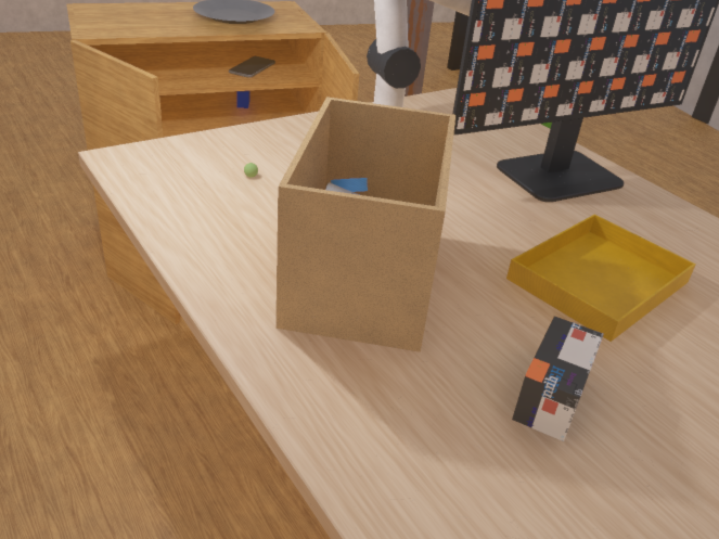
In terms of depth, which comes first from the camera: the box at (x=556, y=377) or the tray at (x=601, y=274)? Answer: The box.
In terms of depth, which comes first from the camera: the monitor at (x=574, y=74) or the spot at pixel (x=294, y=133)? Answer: The monitor at (x=574, y=74).
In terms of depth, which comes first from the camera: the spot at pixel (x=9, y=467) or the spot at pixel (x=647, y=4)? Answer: The spot at pixel (x=647, y=4).
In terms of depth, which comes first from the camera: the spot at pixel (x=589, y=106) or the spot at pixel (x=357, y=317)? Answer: The spot at pixel (x=357, y=317).
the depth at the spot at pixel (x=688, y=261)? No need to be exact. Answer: 110cm.
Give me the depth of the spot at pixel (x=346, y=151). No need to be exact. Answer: 110cm.
